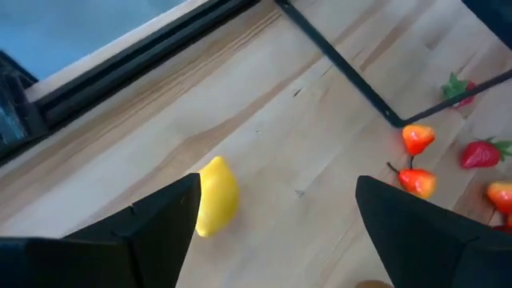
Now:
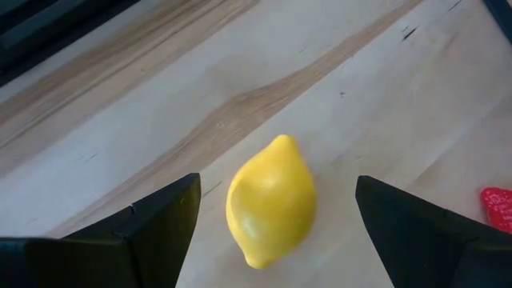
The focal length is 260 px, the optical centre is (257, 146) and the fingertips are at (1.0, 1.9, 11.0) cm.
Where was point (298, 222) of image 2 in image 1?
[228, 205]
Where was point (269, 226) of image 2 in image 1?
[210, 207]
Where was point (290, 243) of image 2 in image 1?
[224, 219]
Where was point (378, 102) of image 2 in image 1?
[281, 135]
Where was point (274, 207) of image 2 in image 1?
[213, 197]
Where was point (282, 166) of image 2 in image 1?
[218, 175]
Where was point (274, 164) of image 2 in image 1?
[213, 174]
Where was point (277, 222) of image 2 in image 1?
[215, 205]
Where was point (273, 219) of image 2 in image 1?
[212, 204]
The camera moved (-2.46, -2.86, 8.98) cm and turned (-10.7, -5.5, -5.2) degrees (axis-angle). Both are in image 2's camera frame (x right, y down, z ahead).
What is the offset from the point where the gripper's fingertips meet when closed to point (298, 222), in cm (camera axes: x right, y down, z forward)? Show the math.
In image 1: (228, 205)
Lens distortion: small
Corrected for the turn = (228, 205) rotated by (10.7, 5.5, 5.2) degrees = (251, 154)
Disparity in y = 154 − 222 = -68 px
Pixels from centre = 154 − 146 = 8 px
Depth = (focal length × move down − pixels from centre × move ahead) / disparity = (260 × (-2.86) − 8 × 8.98) / (-68) = (-743.6 − 71.84) / (-68) = -815.44 / (-68) = 12.0 cm
Right of the camera = (x − centre x) × depth / focal length = (298 − 257) × 12.0 / 260 = 1.9 cm
Down from the camera = (y − centre y) × depth / focal length = (222 − 146) × 12.0 / 260 = 3.5 cm
From the fingertips = (right, down, depth) − fingertips = (1.9, 3.5, 12.0) − (1.0, 1.9, 11.0) = (0.9, 1.6, 1.0) cm
Between the fingers? no
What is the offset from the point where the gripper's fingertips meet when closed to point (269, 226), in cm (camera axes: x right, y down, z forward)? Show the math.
In image 1: (210, 207)
Lens distortion: small
Corrected for the turn = (210, 207) rotated by (10.7, 5.5, 5.2) degrees = (233, 154)
Disparity in y = 154 − 226 = -72 px
Pixels from centre = 154 − 146 = 8 px
Depth = (focal length × move down − pixels from centre × move ahead) / disparity = (260 × (-2.86) − 8 × 8.98) / (-72) = (-743.6 − 71.84) / (-72) = -815.44 / (-72) = 11.3 cm
Right of the camera = (x − centre x) × depth / focal length = (269 − 257) × 11.3 / 260 = 0.5 cm
Down from the camera = (y − centre y) × depth / focal length = (226 − 146) × 11.3 / 260 = 3.5 cm
From the fingertips = (right, down, depth) − fingertips = (0.5, 3.5, 11.3) − (1.0, 1.9, 11.0) = (-0.5, 1.6, 0.3) cm
Between the fingers? maybe
